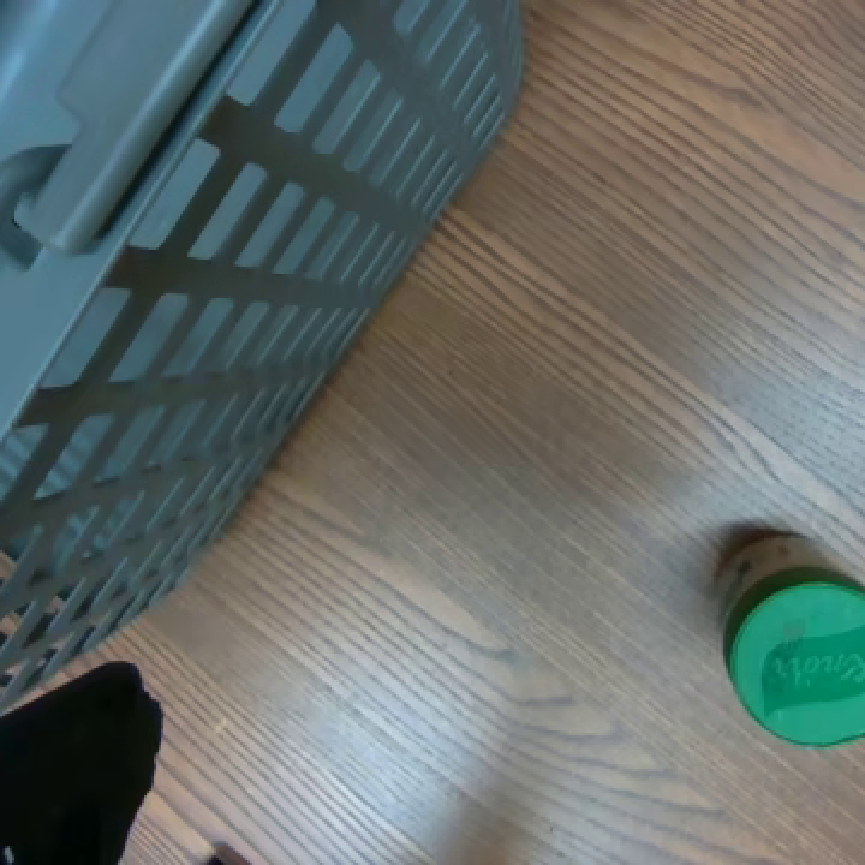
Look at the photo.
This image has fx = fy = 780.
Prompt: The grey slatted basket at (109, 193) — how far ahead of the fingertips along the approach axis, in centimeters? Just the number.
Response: 7.0

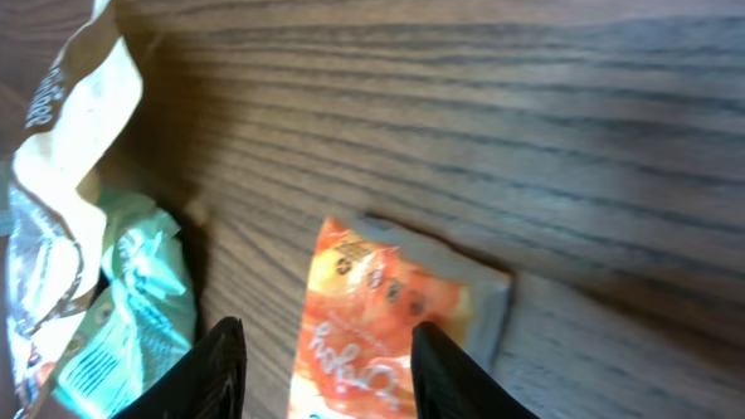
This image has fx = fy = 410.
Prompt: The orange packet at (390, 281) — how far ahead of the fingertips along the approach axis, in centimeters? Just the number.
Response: 1.7

